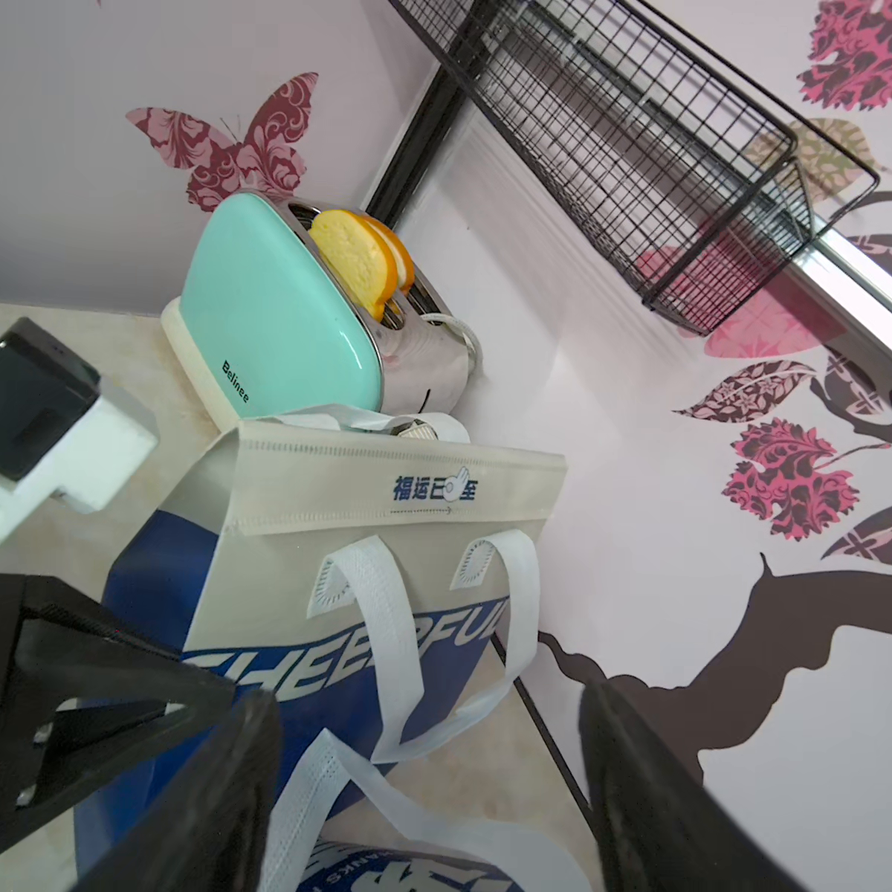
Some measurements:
Could you estimate how far the toaster is from the fingertips of the gripper? Answer: 14.9 inches.
